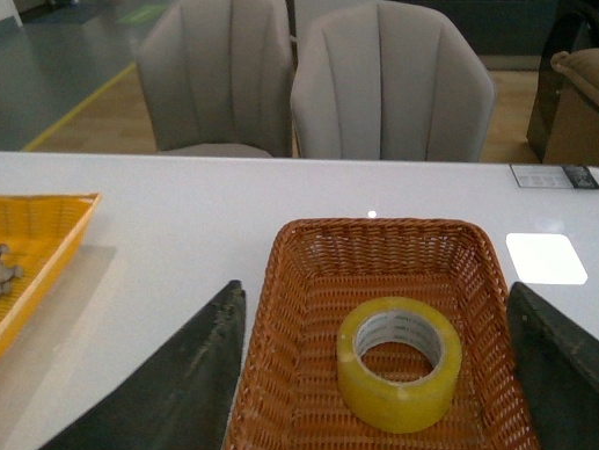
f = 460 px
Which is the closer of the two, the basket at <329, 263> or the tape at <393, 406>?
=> Looks like the tape.
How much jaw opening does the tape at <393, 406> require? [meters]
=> Something like 0.106 m.
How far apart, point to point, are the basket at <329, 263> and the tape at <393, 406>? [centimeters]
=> Approximately 20.8 cm.
